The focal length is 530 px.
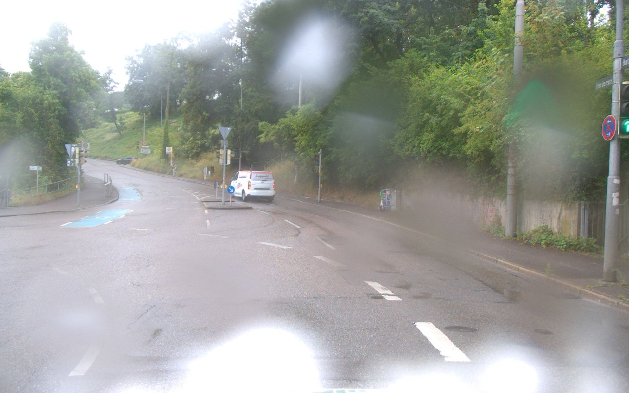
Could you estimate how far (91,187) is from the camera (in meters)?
43.0

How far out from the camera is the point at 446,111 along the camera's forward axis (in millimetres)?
19405

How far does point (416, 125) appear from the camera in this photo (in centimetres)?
2123

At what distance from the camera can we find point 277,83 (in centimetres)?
5492

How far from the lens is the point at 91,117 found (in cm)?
3773

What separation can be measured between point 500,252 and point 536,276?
2.74 m

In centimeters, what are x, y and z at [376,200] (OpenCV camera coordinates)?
(327, 40, 3026)

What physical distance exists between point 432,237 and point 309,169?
74.8ft

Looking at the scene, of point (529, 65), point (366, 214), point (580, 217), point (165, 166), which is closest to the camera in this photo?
point (580, 217)

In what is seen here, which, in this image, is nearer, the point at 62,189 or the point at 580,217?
the point at 580,217

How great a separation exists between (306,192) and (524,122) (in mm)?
27073

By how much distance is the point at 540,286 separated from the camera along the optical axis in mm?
9217

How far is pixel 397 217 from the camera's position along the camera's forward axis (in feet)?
77.1

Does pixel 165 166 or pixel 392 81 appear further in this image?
pixel 165 166

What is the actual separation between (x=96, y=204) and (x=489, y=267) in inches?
1006

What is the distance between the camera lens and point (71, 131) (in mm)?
37293

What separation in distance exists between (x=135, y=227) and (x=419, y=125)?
1153 centimetres

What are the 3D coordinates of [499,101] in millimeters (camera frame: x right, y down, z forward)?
(5293, -2572, 15562)

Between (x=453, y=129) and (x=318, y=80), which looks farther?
(x=318, y=80)

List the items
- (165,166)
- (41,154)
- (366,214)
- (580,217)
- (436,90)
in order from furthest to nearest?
(165,166), (41,154), (366,214), (436,90), (580,217)

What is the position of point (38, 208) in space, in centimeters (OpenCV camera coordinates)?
(-1512, 76, 2845)

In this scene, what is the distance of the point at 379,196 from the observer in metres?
30.4

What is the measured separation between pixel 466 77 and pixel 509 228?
7046 millimetres
